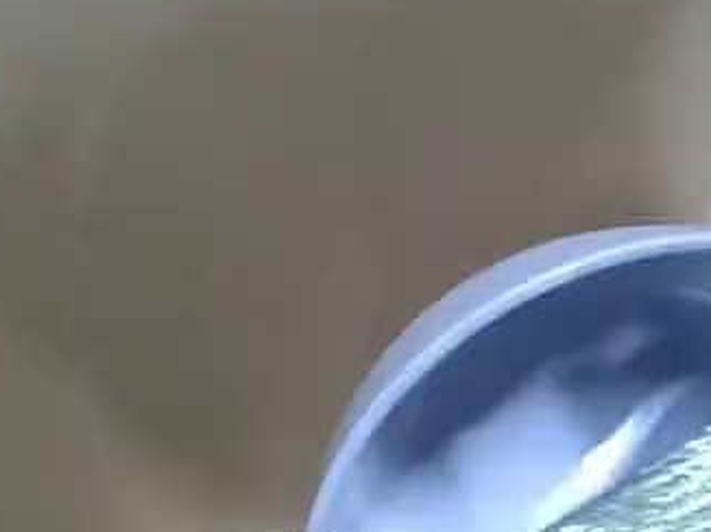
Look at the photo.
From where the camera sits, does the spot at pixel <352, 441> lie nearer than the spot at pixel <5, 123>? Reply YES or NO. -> YES
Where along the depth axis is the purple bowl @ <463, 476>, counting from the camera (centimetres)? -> 17.3 cm
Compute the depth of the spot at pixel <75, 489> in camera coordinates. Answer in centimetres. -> 20.6 cm
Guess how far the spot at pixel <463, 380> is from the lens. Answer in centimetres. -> 16.3 cm
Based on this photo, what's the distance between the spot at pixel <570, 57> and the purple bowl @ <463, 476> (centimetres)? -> 9.6 cm
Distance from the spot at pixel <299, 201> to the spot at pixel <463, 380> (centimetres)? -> 5.9 cm
